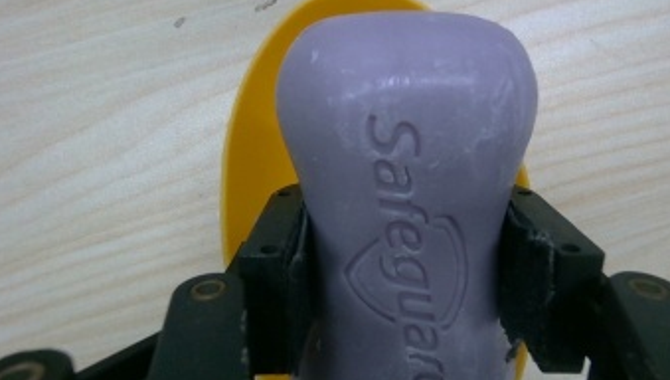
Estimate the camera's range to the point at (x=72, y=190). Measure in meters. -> It's 0.170 m away.
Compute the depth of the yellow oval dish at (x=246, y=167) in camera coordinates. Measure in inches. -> I'd say 4.3 in.
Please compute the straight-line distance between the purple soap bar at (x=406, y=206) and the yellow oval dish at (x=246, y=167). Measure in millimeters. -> I'd say 51 mm.
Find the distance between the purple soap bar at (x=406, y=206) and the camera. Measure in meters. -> 0.073 m or so.
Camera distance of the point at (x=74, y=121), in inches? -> 6.7 in.
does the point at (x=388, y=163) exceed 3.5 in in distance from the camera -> no
